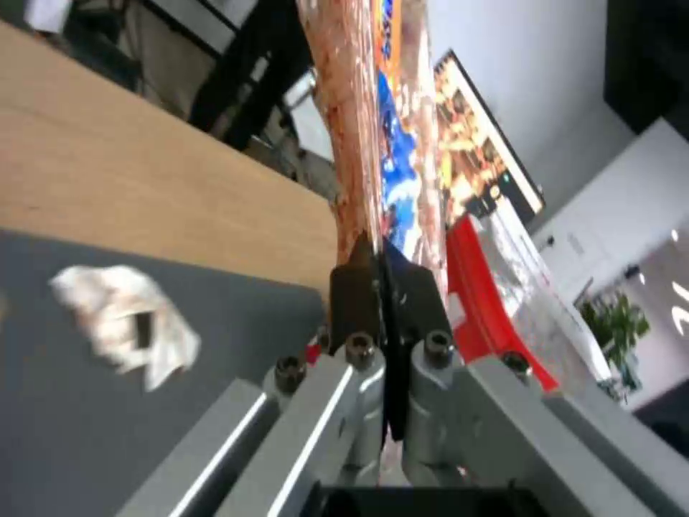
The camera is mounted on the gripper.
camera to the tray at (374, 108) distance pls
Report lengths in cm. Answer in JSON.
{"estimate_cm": 13.7}
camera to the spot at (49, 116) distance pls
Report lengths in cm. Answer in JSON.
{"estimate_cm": 41.9}
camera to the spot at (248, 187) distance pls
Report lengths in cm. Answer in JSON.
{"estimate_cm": 66.8}
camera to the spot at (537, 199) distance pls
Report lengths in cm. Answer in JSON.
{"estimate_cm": 136.8}
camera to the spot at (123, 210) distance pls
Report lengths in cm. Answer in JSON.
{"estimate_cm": 42.4}
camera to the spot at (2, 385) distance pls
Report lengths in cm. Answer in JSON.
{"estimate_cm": 25.4}
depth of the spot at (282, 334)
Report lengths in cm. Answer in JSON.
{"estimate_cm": 51.3}
